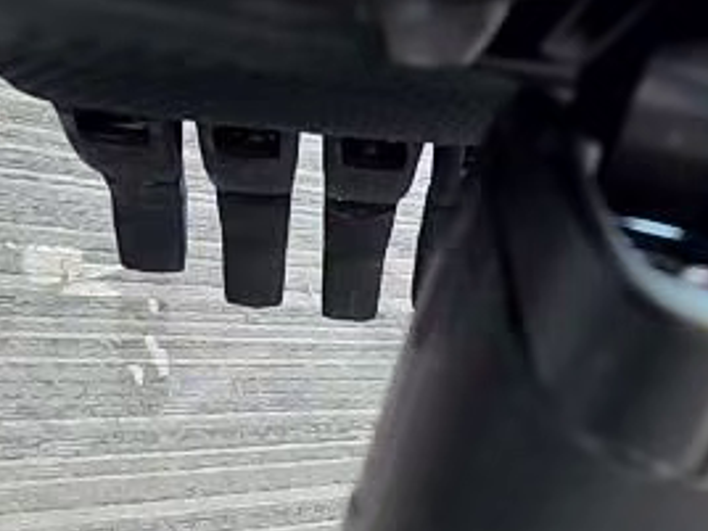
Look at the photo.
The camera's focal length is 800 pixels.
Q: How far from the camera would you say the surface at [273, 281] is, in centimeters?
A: 18.6 centimeters
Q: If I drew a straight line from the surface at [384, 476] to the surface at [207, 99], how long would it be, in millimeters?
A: 39 millimeters
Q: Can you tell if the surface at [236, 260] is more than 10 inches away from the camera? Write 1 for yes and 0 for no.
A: 0
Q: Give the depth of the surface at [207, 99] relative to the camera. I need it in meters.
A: 0.078 meters
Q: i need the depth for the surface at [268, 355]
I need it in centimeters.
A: 71.7 centimeters
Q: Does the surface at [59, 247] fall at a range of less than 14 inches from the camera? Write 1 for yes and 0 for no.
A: 0
